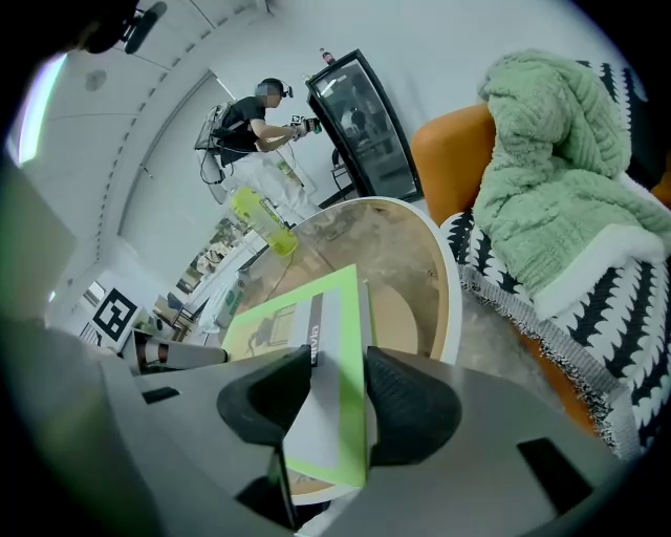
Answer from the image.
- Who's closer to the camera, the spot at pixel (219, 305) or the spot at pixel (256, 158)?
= spot at pixel (219, 305)
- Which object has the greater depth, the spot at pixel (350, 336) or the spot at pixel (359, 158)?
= spot at pixel (359, 158)
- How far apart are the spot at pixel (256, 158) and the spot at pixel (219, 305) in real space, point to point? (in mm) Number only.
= 1046
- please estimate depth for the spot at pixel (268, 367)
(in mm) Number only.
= 73
